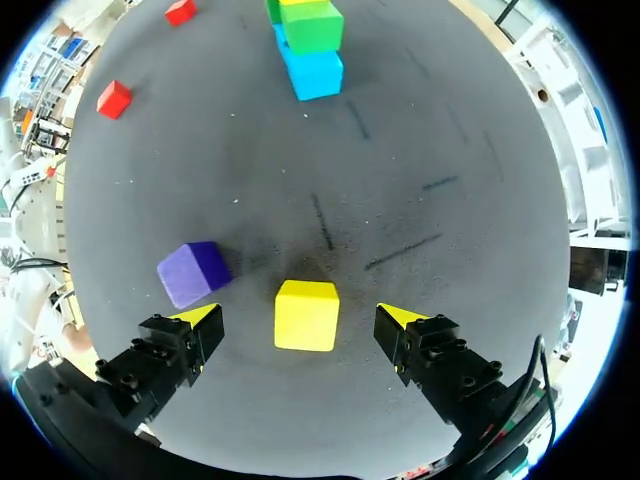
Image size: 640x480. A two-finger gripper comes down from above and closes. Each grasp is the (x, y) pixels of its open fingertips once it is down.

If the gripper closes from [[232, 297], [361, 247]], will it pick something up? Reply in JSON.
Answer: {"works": false, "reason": "slips"}

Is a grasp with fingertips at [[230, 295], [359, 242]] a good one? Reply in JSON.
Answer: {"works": false, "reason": "slips"}

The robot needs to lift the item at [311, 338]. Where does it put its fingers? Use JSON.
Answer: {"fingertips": [[265, 304], [354, 307]]}

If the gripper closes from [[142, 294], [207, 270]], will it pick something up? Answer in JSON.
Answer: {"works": false, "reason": "finger_hits_object"}

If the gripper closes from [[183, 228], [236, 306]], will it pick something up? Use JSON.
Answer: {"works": true}

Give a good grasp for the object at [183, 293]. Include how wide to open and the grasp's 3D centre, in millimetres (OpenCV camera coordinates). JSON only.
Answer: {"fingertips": [[180, 236], [223, 308]], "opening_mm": 55, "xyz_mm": [-68, 25, 122]}

